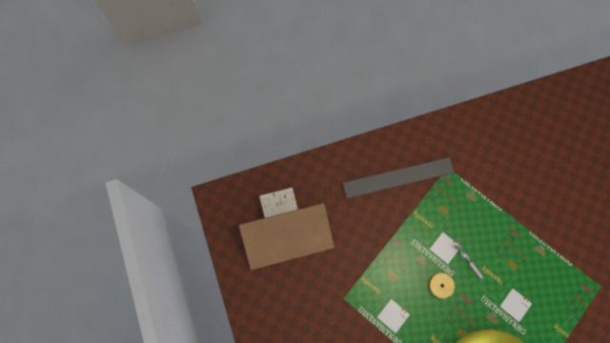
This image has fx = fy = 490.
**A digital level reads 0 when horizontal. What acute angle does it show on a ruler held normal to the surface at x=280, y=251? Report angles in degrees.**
66°

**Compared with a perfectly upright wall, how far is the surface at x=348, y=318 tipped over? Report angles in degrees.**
90°

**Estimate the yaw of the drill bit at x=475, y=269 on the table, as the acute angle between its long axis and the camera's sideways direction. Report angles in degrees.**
55°

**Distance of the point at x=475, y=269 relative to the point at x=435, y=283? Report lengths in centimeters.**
9 cm

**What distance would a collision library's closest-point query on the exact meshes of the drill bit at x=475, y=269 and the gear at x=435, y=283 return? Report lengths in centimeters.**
5 cm

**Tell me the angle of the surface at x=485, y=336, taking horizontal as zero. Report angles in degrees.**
22°

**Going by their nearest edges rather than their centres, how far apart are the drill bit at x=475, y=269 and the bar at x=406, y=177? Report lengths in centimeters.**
14 cm

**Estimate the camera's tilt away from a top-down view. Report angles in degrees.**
14°

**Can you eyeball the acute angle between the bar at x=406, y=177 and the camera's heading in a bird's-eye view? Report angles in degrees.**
71°

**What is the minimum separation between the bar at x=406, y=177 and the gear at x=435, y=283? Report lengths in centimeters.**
19 cm

